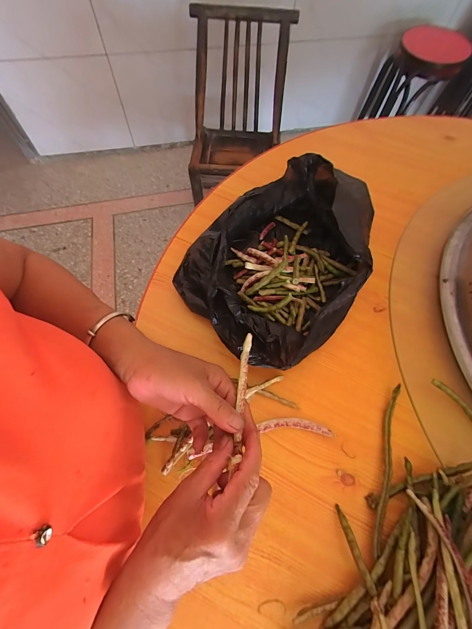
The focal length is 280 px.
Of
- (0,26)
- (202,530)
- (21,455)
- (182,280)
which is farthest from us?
(0,26)

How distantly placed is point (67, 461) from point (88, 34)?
1484mm

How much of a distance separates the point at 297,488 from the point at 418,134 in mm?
672

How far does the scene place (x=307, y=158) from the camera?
417mm

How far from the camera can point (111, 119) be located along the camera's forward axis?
138.0 cm

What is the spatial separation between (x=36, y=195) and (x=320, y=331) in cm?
164.9

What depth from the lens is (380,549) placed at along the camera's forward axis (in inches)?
11.66

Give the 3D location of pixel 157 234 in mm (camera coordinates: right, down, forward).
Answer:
(-370, -376, 1317)

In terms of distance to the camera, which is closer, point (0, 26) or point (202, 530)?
point (202, 530)

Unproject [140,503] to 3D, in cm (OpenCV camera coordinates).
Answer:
(-9.4, 18.5, 27.4)

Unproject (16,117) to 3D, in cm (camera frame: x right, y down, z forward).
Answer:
(-100.5, -89.9, 127.9)

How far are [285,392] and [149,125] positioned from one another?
5.213ft

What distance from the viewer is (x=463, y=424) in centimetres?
34.7

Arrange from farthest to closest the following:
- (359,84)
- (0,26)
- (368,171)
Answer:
(359,84) → (0,26) → (368,171)

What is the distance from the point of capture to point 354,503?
324 millimetres

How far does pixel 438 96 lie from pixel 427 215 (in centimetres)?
127.9

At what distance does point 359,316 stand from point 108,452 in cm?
36.2

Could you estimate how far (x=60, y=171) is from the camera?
1509 millimetres

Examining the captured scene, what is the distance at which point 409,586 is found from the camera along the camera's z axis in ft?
0.850

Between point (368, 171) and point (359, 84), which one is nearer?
point (368, 171)

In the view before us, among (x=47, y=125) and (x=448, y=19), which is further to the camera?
(x=47, y=125)

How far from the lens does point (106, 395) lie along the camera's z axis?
235mm

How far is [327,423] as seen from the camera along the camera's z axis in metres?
0.358
